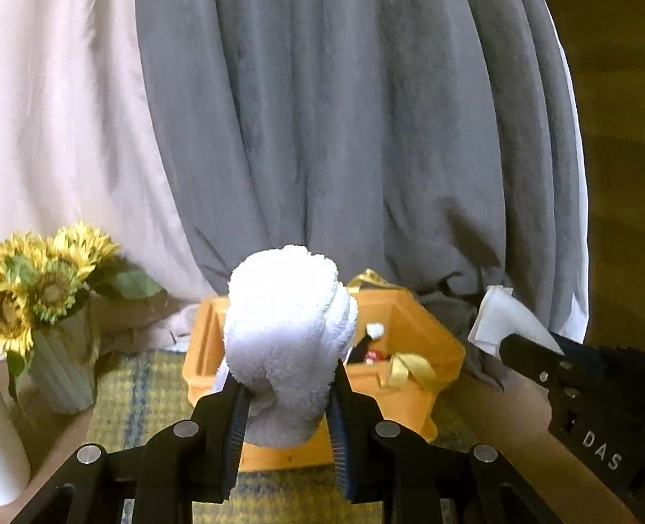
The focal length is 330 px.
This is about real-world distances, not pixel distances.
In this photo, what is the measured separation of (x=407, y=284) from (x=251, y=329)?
21.29 inches

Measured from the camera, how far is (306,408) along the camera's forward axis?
0.10m

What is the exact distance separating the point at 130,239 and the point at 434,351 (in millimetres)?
466

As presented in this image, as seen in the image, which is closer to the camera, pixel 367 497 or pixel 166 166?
pixel 367 497

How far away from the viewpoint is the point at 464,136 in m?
0.41

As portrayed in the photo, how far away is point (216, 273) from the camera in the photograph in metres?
0.55

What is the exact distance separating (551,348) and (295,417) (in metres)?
0.14

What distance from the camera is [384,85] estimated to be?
480 millimetres

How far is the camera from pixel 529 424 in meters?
0.38

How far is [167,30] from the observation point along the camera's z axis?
35.4 cm

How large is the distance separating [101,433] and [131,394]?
8.4cm

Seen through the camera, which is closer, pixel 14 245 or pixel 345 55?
pixel 14 245

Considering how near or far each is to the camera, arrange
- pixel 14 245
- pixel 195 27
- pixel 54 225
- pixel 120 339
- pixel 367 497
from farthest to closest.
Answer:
1. pixel 120 339
2. pixel 54 225
3. pixel 195 27
4. pixel 14 245
5. pixel 367 497

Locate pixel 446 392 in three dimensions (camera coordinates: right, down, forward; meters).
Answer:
(0.204, 0.203, 0.470)

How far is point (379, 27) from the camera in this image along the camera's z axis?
433 mm

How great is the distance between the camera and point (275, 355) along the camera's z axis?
0.303 feet

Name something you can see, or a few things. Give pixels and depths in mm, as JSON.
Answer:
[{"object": "cloth", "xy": [506, 317], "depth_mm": 158}, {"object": "sunflower vase", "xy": [61, 360], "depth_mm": 314}, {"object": "orange crate", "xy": [407, 407], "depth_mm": 336}, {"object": "fluffy white rolled towel", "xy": [288, 333], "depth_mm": 93}]

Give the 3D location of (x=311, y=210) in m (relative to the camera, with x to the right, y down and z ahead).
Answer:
(-0.016, -0.078, 0.495)
